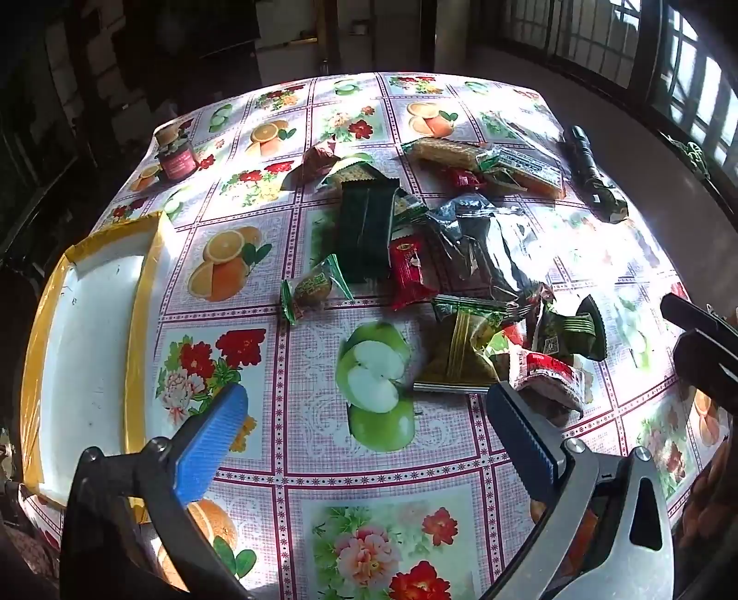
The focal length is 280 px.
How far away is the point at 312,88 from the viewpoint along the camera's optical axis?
395 mm

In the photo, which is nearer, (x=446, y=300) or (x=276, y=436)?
(x=276, y=436)

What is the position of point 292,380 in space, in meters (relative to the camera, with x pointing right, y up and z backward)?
(-0.048, -0.049, -0.176)

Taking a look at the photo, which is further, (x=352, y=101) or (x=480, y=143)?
(x=352, y=101)

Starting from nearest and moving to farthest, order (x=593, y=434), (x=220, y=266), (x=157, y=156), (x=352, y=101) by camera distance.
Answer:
(x=593, y=434), (x=220, y=266), (x=157, y=156), (x=352, y=101)

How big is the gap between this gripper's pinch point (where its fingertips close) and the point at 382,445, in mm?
54

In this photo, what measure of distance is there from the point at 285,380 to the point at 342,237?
11.5 cm

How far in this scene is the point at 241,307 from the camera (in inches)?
8.23

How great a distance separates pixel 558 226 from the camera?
25.2 cm

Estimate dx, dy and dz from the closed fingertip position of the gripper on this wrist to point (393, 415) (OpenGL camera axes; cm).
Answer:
(1.6, -3.2, -3.2)

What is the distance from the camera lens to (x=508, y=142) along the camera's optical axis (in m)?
0.33

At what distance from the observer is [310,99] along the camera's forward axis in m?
0.38

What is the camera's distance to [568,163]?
32.6 centimetres

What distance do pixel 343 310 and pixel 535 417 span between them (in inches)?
5.91

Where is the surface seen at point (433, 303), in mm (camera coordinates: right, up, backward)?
(46, 1, -191)

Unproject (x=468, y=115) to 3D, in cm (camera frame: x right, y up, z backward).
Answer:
(15.9, 29.3, -34.9)

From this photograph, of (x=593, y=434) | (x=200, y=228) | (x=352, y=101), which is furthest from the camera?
(x=352, y=101)

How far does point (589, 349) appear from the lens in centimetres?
15.3

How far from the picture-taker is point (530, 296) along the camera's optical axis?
0.18m

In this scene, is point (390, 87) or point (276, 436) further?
point (390, 87)

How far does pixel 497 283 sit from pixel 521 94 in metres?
0.52

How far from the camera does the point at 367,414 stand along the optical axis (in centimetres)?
16.3

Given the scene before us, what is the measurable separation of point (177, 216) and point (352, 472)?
1.112ft

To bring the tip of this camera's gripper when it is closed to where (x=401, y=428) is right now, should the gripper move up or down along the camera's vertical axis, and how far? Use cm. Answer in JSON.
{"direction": "down", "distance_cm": 3.9}

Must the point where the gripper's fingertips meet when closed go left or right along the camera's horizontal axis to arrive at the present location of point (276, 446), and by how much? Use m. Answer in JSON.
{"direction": "left", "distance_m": 0.055}

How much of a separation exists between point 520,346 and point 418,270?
0.10 m

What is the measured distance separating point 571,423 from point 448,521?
0.11 meters
